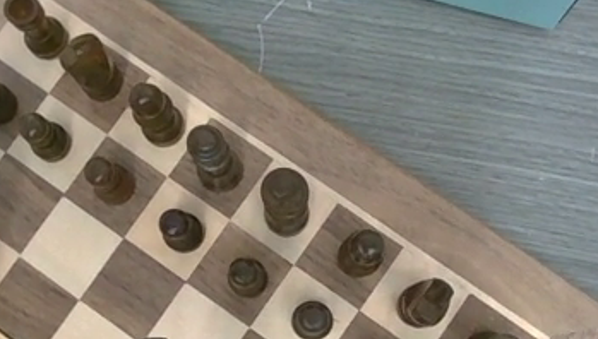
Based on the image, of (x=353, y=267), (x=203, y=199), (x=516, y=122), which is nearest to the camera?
(x=353, y=267)

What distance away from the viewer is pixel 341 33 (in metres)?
0.34

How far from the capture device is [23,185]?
0.973 feet

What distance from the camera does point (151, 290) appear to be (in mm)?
286

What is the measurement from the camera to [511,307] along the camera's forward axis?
282mm

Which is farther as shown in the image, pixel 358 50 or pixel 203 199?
pixel 358 50

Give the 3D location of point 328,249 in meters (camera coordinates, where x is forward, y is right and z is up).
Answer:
(0.289, 0.011, -0.031)

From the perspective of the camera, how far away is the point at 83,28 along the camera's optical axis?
0.31 metres

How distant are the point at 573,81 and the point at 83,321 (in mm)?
227

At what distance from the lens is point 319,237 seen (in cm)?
29.0

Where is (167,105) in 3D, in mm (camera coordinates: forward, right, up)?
(273, -48, 23)

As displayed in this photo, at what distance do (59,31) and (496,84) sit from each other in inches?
7.22

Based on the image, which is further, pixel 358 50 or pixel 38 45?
pixel 358 50

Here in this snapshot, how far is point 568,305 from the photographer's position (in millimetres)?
282

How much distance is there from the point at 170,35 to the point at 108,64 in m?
0.04

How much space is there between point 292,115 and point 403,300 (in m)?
0.09

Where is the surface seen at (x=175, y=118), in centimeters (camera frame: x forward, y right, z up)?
(28.8, -4.8, 1.9)

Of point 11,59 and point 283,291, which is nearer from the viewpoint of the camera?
point 283,291

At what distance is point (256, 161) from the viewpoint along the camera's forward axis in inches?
11.70

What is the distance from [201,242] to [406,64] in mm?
120

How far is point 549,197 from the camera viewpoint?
0.32 m

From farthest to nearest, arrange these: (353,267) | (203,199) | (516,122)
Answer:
1. (516,122)
2. (203,199)
3. (353,267)

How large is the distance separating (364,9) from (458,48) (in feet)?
0.15
